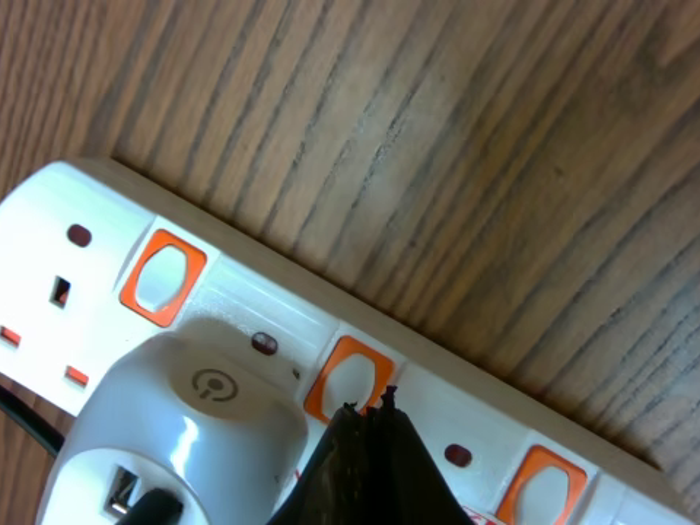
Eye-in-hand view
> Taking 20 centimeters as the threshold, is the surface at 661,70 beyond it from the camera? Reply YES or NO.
NO
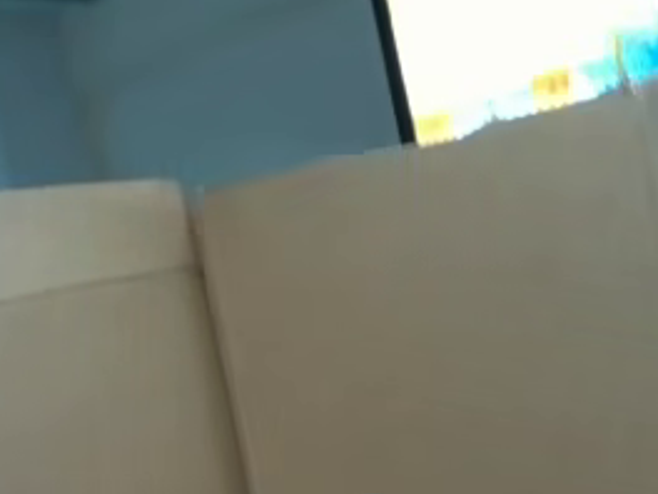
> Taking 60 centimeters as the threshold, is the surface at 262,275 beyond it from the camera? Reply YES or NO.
YES
